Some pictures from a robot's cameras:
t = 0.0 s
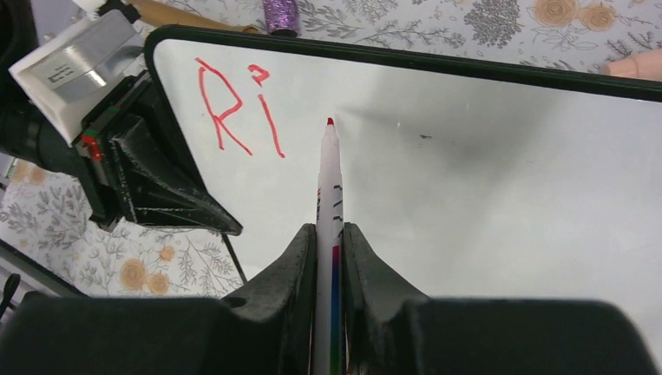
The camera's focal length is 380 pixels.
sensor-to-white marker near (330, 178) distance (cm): 15.1
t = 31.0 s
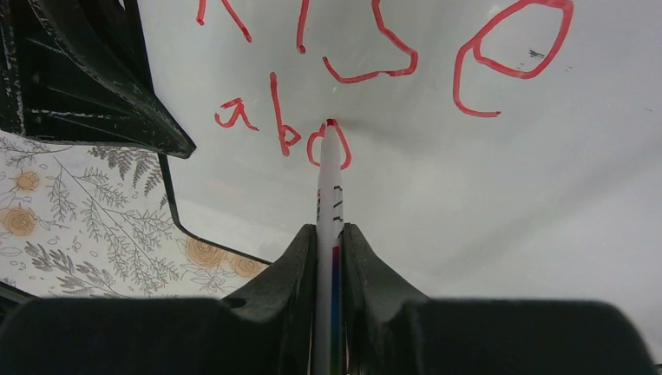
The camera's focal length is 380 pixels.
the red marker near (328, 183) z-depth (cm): 14.9
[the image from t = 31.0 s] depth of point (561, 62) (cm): 12.8
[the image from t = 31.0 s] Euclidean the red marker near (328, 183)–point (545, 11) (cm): 9.3
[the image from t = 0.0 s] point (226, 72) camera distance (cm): 19.1
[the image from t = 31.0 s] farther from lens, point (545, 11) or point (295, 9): point (295, 9)
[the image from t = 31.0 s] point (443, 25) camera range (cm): 12.9
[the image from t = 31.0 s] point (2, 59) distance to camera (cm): 14.2
